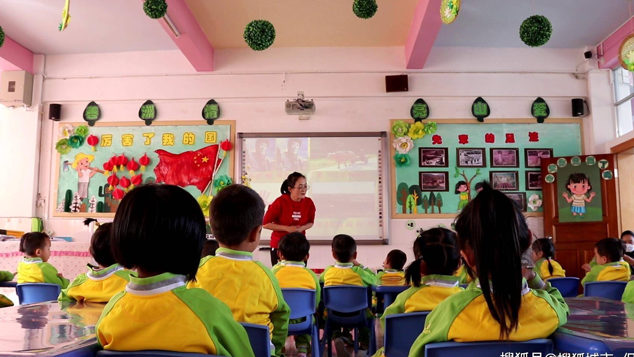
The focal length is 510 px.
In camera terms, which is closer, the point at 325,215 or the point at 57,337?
the point at 57,337

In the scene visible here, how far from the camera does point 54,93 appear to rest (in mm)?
6677

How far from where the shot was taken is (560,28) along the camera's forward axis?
603 cm

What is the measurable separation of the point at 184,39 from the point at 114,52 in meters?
1.56

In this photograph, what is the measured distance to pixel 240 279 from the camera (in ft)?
5.52

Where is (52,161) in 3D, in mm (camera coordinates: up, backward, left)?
(218, -6573, 3417)

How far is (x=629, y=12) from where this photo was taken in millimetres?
5709

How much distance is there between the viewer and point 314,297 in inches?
103

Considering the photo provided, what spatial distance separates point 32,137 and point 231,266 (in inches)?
235

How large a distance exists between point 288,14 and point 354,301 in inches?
147

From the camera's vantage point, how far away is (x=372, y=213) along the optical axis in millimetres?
6236

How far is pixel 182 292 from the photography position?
1077 mm

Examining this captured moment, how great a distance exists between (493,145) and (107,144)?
486cm

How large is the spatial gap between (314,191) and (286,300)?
3850 mm

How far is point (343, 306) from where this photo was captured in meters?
3.09

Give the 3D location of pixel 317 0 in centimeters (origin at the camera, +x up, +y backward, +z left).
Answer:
(189, -544, -1)

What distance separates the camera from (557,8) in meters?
5.60

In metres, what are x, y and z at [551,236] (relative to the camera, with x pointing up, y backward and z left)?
(-0.69, -6.14, -2.80)

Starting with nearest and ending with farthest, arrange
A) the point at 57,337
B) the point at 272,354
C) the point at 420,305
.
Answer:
1. the point at 57,337
2. the point at 272,354
3. the point at 420,305

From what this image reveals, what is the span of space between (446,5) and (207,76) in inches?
141

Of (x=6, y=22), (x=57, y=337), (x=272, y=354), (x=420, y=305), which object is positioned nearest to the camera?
(x=57, y=337)

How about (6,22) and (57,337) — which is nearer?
(57,337)
